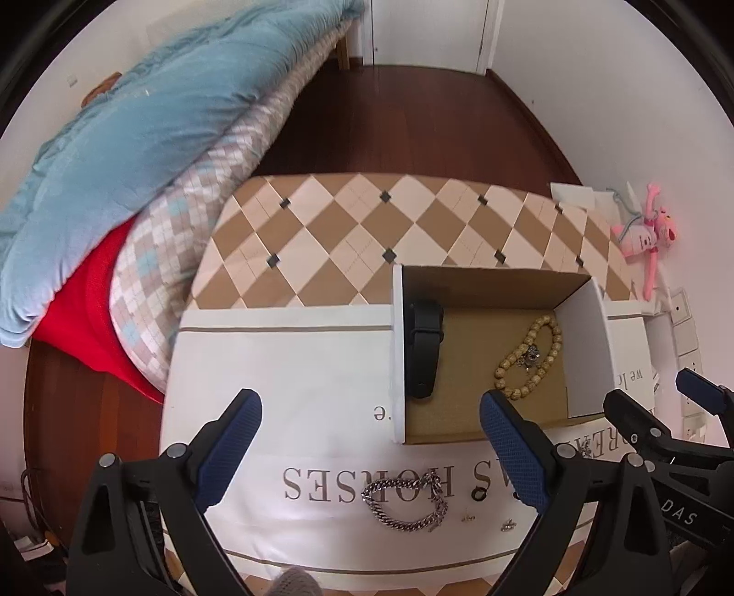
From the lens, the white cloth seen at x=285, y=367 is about 24.3 centimeters away.
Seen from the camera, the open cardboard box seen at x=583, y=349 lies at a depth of 20.2 centimeters.
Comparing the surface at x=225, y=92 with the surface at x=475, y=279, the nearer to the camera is the surface at x=475, y=279.
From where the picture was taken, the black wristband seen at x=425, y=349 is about 19.8 centimeters away.
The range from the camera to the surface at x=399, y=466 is 20.8 centimeters.
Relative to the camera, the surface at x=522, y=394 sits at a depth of 21.9 centimeters.
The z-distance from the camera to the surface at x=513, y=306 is 24.9 centimeters.
